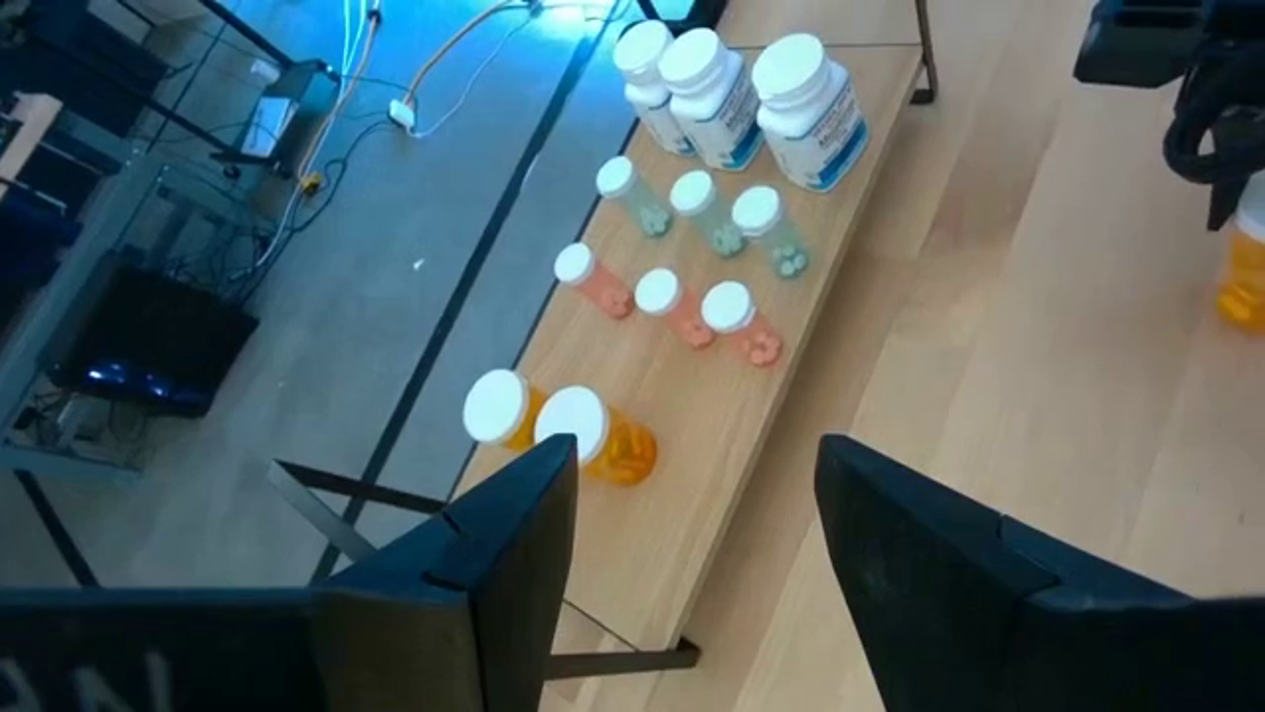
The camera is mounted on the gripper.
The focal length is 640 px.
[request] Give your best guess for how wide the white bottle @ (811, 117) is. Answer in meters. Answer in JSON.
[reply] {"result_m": 0.053}
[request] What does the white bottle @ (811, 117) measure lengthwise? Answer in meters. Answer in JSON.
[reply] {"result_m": 0.087}
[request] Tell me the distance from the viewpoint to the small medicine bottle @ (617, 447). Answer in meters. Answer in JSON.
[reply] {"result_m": 0.357}
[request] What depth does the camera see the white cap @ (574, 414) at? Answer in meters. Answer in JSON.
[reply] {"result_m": 0.344}
